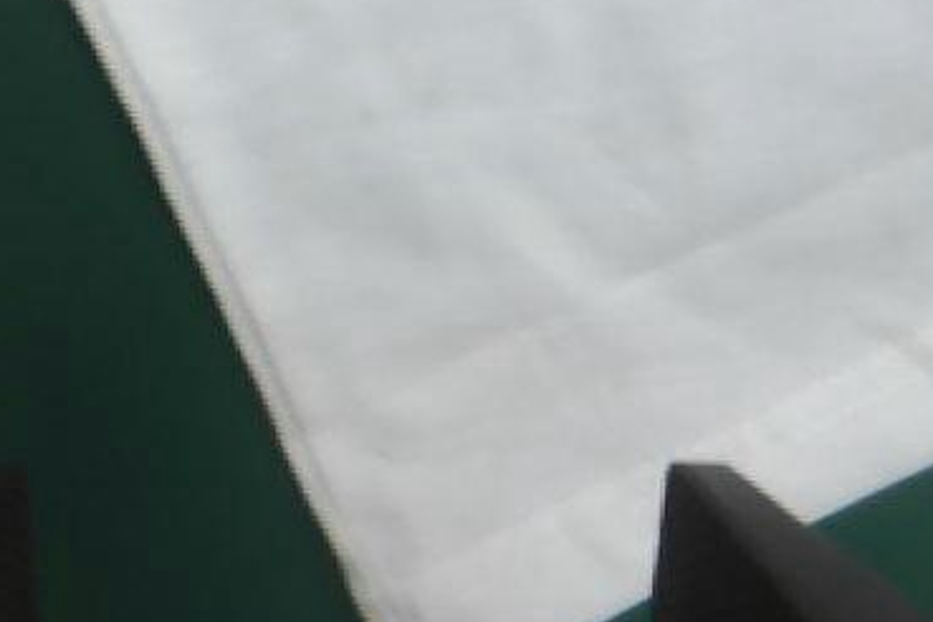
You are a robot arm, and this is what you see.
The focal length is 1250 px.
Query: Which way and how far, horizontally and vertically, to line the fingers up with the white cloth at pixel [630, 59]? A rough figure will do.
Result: 0.04 meters to the right / 0.03 meters up.
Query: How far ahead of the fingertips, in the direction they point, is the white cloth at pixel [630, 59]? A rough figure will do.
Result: 0.09 meters.
